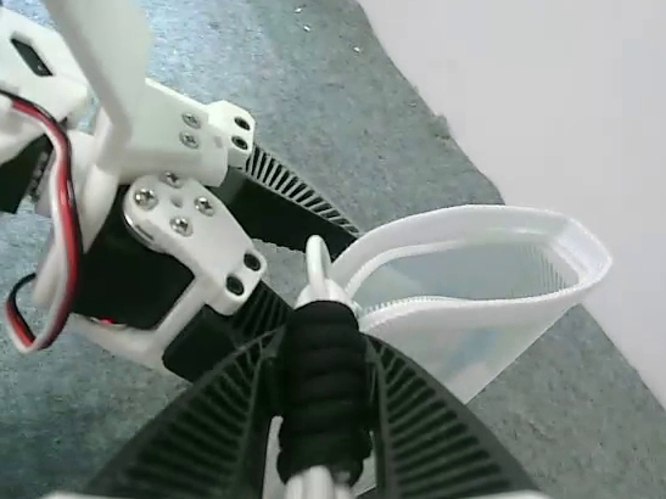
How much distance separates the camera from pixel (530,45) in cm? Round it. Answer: 55 cm
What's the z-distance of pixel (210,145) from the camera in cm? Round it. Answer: 16 cm
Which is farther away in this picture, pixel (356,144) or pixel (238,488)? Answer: pixel (356,144)
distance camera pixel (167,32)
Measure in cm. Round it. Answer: 55 cm
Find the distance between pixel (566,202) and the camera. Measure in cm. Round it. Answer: 54 cm
